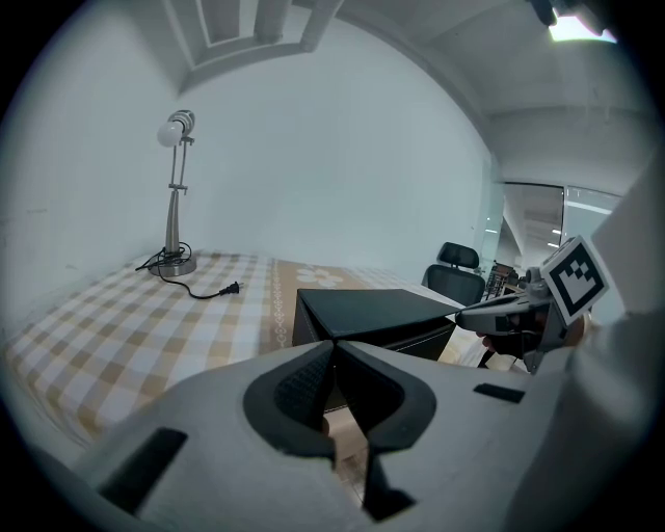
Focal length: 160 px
Query: Where along the depth axis is pixel (277, 317), counting from the camera?
Result: 291 mm
Query: What's the as-the-crow-flies distance from pixel (416, 271) to pixel (371, 208)?
Result: 595 mm
Query: What's the distance from my viewpoint to pixel (186, 268)?
Result: 366 mm
